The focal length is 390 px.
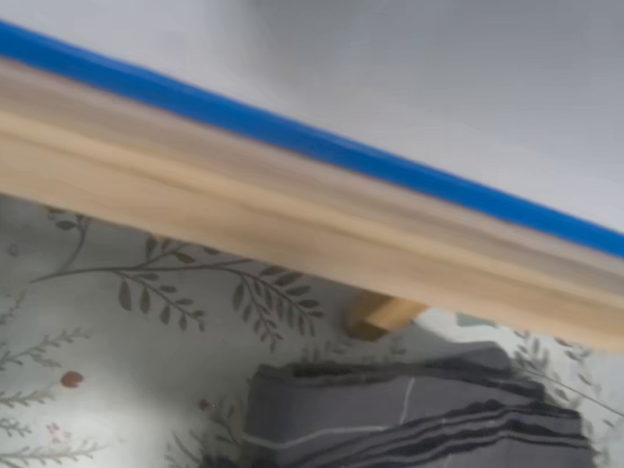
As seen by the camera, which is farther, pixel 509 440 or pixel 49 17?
pixel 509 440

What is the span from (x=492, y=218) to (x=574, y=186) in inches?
0.54

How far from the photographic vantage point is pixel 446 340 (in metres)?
0.183

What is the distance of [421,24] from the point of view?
0.058m

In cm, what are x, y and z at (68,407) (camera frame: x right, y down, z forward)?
(-8.5, 5.7, 11.8)

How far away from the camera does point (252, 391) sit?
0.141 metres

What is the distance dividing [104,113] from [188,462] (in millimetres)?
123

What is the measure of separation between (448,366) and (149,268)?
133 millimetres

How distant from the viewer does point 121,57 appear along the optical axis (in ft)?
0.191

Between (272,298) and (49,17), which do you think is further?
(272,298)

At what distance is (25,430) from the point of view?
111mm

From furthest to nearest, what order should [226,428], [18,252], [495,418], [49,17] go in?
[495,418], [226,428], [18,252], [49,17]

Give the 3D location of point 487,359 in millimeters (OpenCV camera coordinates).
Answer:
(76, 53, 188)

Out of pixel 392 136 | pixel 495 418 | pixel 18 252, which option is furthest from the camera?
pixel 495 418

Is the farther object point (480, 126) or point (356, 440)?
point (356, 440)

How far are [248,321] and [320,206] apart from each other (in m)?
0.093

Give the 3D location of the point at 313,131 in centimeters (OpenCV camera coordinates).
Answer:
(-0.1, -1.6, 7.0)

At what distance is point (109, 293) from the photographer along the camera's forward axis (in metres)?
0.129

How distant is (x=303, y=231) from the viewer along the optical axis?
2.62 inches

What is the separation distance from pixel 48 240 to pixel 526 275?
0.455ft

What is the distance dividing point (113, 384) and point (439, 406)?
0.130 metres

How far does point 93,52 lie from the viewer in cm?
5.7

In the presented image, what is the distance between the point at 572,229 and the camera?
3.59 inches
